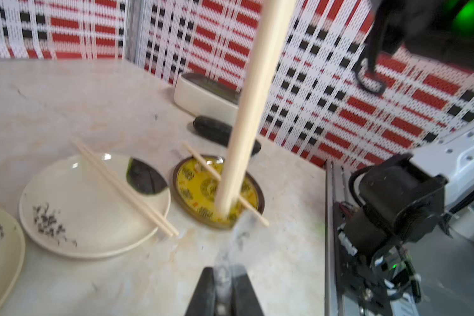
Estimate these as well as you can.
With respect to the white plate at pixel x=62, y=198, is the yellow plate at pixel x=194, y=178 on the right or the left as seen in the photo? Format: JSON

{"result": "right"}

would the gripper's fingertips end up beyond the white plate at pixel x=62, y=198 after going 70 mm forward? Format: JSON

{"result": false}

